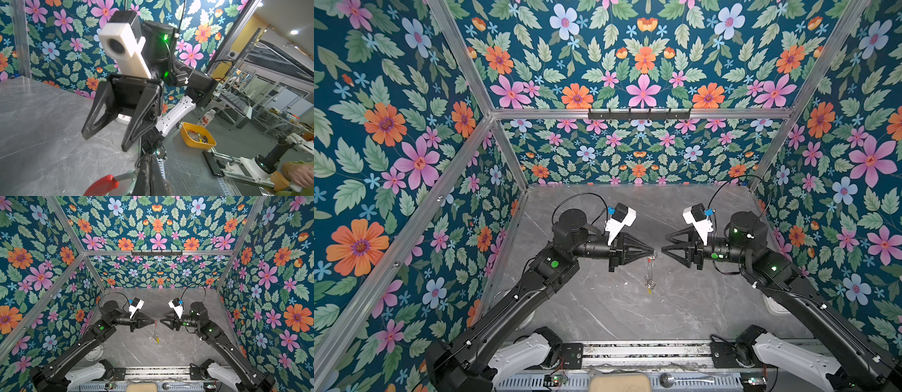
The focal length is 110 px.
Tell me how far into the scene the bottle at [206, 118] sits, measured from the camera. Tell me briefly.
Maybe 889mm.
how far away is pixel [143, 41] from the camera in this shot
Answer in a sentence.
Pixel [143, 41] sits about 176mm away.
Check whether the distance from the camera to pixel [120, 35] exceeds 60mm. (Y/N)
Y
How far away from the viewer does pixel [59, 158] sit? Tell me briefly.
Depth: 387mm.
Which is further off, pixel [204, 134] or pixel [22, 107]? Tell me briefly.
Pixel [204, 134], by depth.
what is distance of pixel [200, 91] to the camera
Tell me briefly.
Approximately 442mm.
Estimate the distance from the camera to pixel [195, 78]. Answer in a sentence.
I'd say 364mm.
